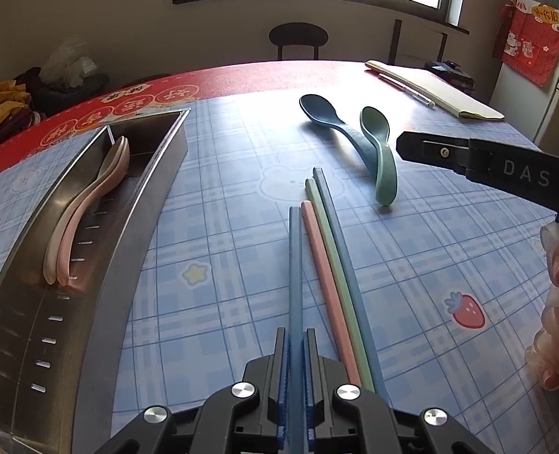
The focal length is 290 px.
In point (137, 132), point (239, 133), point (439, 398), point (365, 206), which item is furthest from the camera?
point (239, 133)

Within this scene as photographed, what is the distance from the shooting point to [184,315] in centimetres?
14.2

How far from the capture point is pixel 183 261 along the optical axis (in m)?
0.167

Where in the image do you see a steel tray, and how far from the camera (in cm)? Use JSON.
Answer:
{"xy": [129, 227], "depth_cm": 14.1}

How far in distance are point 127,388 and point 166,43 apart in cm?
127.3

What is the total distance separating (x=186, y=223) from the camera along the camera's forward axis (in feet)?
0.624

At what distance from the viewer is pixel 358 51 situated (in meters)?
1.194

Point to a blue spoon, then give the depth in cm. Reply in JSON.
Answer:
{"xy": [333, 124], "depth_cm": 26.8}

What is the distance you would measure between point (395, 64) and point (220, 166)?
148.5cm

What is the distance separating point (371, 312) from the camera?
5.62 inches

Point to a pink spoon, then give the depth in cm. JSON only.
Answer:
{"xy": [70, 231], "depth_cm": 16.1}

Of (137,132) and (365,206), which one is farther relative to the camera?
(137,132)

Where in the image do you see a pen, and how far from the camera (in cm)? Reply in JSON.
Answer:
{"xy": [414, 94], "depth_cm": 40.6}

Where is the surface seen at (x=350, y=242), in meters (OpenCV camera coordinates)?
(0.045, 0.009, 0.179)

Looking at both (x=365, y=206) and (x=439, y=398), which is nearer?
(x=439, y=398)

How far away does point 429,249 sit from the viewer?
0.572 feet

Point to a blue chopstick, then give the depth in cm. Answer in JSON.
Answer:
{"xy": [294, 269], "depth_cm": 15.7}

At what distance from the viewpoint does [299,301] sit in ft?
0.465

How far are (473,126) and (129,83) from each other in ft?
4.061

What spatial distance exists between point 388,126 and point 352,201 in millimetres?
134

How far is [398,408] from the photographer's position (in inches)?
4.13

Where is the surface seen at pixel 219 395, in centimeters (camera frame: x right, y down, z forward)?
(-1.8, 4.7, 7.0)

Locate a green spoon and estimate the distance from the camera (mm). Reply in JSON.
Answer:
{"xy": [382, 158], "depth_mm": 214}
